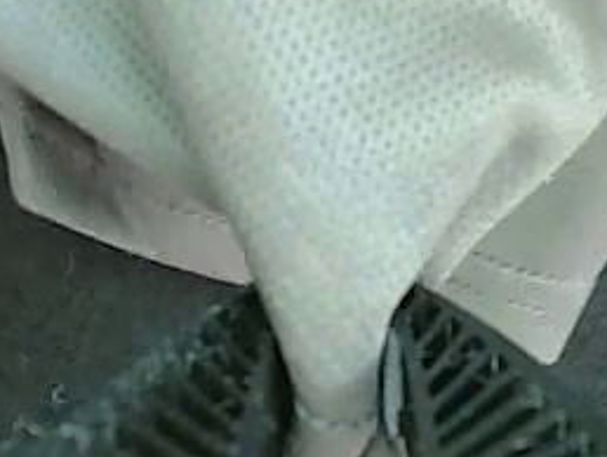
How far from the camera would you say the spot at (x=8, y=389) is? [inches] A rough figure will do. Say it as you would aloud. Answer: Nine inches.
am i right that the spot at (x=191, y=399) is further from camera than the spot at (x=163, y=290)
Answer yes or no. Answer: No.
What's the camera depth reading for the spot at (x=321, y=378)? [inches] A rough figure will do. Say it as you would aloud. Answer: Five inches.
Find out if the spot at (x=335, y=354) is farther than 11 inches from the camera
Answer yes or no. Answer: No.
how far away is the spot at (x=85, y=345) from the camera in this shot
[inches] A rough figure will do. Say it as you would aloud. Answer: Eight inches.
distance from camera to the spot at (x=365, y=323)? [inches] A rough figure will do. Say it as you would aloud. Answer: Five inches.
